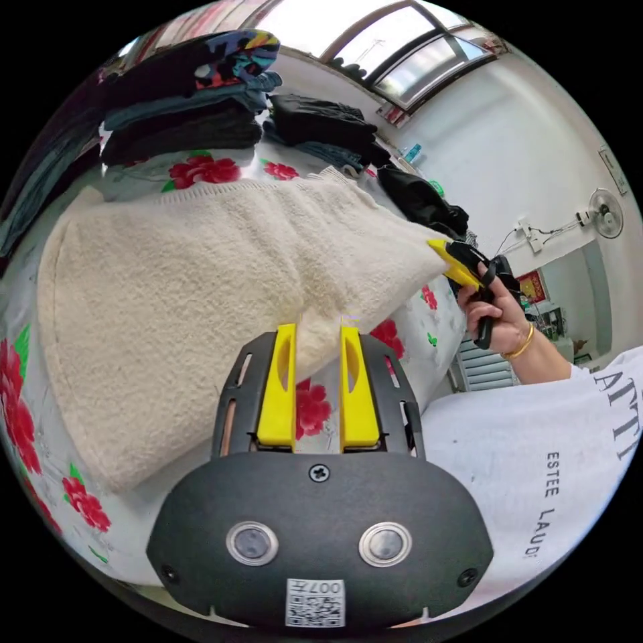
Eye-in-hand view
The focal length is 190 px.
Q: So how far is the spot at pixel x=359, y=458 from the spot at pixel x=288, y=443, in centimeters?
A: 2.6 centimeters
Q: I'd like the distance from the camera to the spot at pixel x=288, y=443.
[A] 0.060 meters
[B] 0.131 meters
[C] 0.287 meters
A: [A]
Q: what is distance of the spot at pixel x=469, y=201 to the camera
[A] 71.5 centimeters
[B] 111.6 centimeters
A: [B]
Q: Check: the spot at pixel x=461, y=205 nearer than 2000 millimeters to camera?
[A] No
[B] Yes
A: [B]
